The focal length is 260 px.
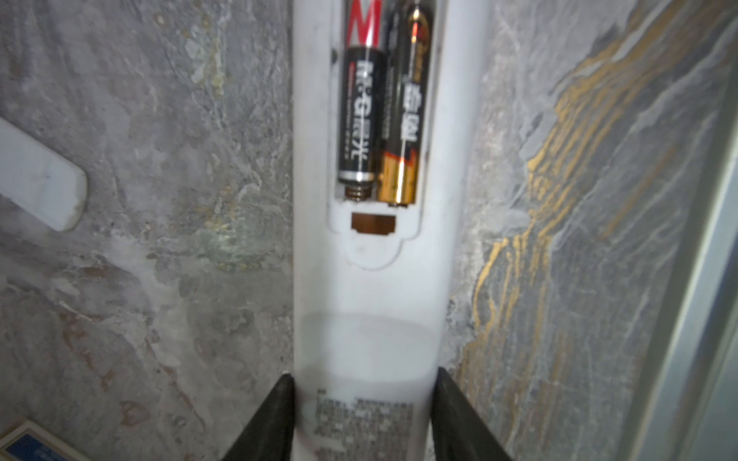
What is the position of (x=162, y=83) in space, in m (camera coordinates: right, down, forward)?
(-0.065, -0.048, 0.085)

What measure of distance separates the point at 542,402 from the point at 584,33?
0.117 meters

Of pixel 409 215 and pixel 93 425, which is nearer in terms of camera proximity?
pixel 409 215

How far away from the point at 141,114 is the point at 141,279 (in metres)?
0.057

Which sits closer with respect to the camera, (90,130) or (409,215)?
(409,215)

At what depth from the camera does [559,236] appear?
86 millimetres

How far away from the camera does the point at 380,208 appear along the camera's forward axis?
0.225 ft

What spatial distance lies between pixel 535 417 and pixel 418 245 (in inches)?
3.53

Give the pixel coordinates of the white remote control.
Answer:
(370, 299)

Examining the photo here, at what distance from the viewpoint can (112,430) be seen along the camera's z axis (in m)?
0.121

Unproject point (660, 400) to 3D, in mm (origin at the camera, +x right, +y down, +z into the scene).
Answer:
(112, 57, 96)

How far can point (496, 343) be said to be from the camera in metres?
0.096

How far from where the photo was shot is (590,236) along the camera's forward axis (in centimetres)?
8.5

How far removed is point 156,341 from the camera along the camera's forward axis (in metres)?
0.108

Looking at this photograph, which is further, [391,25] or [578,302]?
[578,302]

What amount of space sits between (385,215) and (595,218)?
72 mm

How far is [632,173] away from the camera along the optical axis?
80 mm

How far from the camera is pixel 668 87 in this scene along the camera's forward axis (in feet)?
0.245
